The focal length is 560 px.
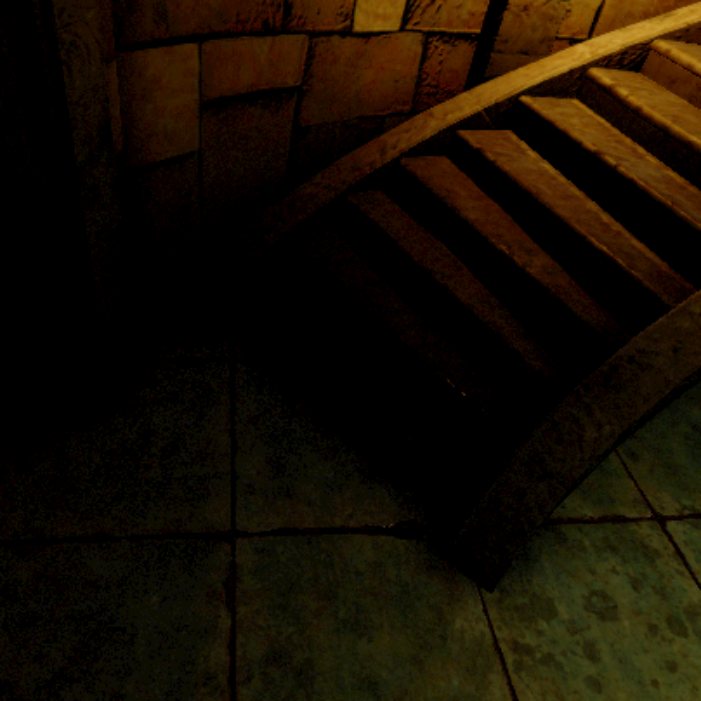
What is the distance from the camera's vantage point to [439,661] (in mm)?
2522

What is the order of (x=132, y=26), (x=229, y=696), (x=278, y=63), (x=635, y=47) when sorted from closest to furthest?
(x=229, y=696) → (x=132, y=26) → (x=278, y=63) → (x=635, y=47)

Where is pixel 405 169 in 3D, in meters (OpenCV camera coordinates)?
(0.37, -1.28, 3.79)

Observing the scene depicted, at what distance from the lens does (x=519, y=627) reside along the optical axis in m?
2.69

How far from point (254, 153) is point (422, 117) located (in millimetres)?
1294

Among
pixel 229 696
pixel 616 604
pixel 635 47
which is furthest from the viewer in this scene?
pixel 635 47

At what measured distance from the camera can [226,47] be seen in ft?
9.60

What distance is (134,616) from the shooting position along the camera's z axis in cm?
238

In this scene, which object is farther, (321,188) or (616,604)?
(321,188)

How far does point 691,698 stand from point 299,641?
165 cm

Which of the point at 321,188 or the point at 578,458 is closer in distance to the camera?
the point at 578,458

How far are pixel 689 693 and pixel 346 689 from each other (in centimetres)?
146

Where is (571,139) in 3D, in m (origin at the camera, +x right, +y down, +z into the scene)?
(1.35, -1.33, 3.44)

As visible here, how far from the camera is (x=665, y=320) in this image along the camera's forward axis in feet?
8.67

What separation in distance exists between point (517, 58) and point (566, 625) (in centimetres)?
354

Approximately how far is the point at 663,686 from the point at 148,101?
3616mm

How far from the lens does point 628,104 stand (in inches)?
137

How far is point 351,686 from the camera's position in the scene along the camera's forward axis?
7.84 ft

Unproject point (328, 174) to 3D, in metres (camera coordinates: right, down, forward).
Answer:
(-0.17, -1.28, 3.86)

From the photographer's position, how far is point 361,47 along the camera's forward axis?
3525 millimetres

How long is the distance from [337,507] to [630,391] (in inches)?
58.0

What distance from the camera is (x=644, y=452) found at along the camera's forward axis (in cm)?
357

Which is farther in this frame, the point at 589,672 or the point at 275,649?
the point at 589,672
